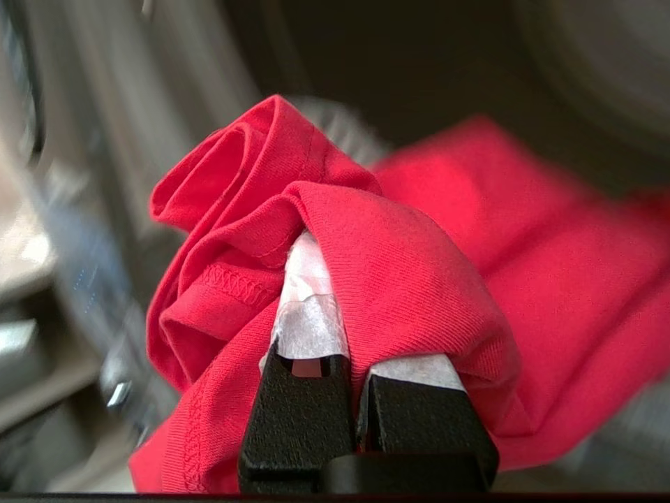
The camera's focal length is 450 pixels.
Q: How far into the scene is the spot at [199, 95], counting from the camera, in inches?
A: 9.8
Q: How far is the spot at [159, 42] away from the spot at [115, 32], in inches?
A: 1.6
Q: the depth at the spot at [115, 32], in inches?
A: 10.6
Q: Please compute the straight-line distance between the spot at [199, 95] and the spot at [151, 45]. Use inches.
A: 1.8
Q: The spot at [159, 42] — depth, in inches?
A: 9.9
